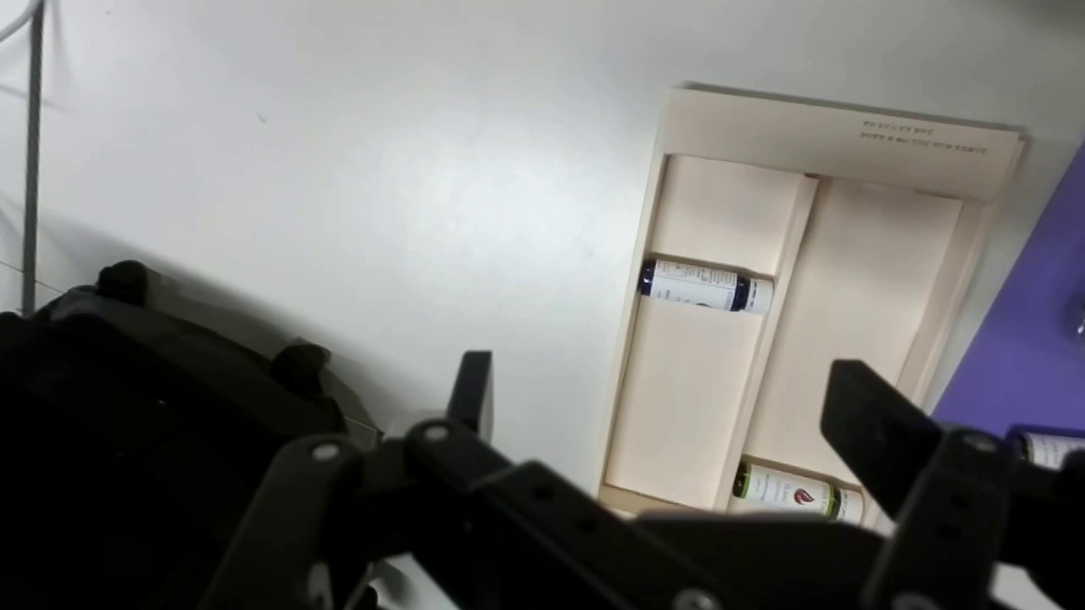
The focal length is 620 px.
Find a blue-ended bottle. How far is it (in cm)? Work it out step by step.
Location: (695, 285)
Opposite edges: (640, 275), (771, 298)
Size in pixels = √((771 - 640)² + (298 - 275)²) = 133 px
Actual size ≈ 8.1 cm
Distance = focal length · actual size / size in pixels = 620 · 8.1 / 133 = 37.8 cm
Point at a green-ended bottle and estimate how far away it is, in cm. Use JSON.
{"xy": [801, 493], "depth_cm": 40.7}
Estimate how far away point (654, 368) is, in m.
0.429
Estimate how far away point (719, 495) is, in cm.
42.6
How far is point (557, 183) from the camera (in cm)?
40.7
